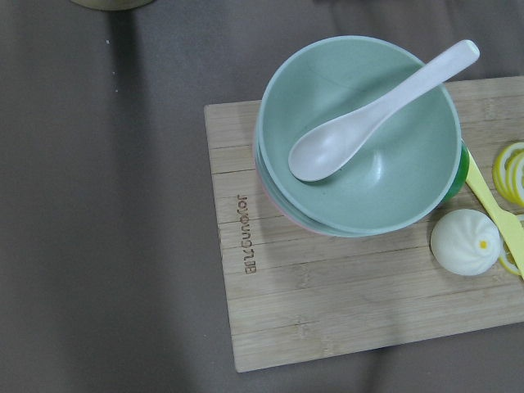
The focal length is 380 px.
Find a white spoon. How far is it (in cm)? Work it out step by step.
Position in the image: (328, 146)
Opposite edges: (292, 172), (473, 43)
Size in the image = sqrt((473 - 292)^2 + (172 - 43)^2) = 222 px
Actual size: about 14.9 cm
Depth = focal length * actual size / size in the image = 380 * 14.9 / 222 = 25.5 cm
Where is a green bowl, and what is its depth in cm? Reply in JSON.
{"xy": [401, 173], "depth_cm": 28.5}
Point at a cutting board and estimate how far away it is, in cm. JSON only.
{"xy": [312, 296], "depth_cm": 34.1}
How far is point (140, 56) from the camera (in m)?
0.352
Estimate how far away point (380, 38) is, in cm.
38.0
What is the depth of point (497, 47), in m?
0.392
